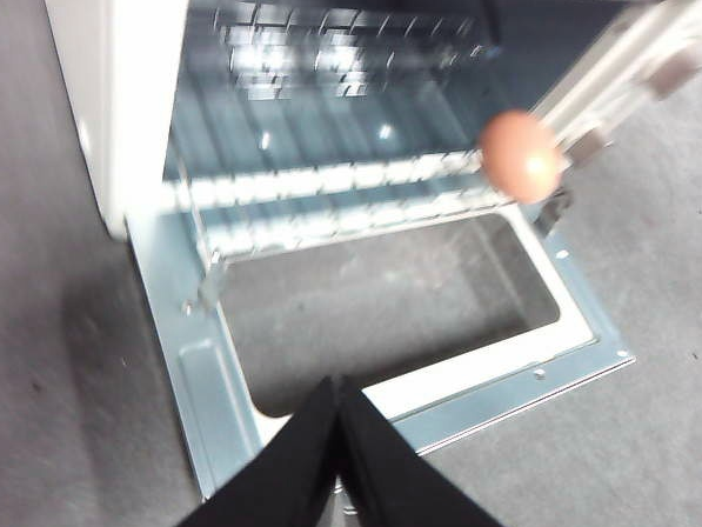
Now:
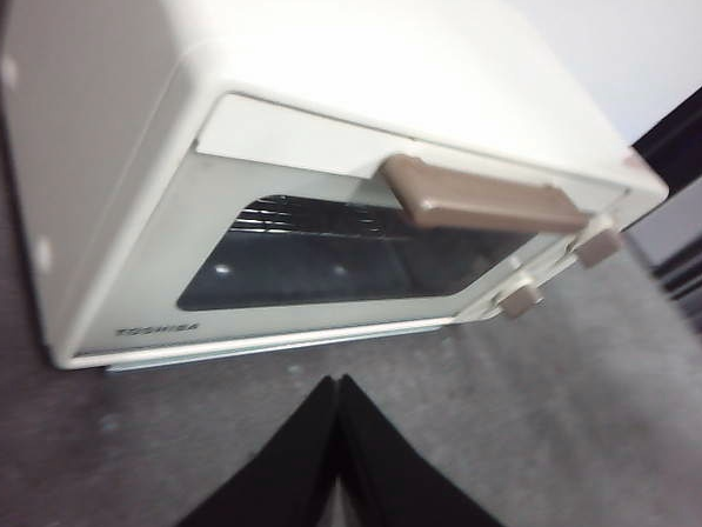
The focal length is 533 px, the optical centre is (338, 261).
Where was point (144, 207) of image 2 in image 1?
[122, 67]
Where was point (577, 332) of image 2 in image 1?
[679, 182]
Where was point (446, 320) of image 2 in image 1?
hidden
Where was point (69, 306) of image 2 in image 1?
[104, 176]
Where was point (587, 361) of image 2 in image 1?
[687, 213]
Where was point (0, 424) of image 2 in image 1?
[78, 284]
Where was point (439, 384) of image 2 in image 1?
[500, 242]
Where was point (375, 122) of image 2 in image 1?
out of view
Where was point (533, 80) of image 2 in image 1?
out of view
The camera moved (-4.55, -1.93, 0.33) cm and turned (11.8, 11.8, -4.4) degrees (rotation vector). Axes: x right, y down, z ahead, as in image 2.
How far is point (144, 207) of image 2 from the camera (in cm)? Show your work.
Same point in image 1: (122, 67)
Lens distortion: small
Without the rotation = (122, 67) rotated by (-11.8, -11.8, 4.4) degrees = (11, 150)
Shift in x = 11 - 144 = -133 px
Pixels from centre = 11 - 338 = -327 px
Depth = (focal length × move right - pixels from centre × move ahead) / shift = (533 × (-4.55) - (-327) × 0.33) / (-133) = (-2425.15 - (-107.91)) / (-133) = -2317.24 / (-133) = 17.4 cm
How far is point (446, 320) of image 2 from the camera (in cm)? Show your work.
Same point in image 1: hidden, so can't triangulate
Estimated depth ≈ 44.2 cm
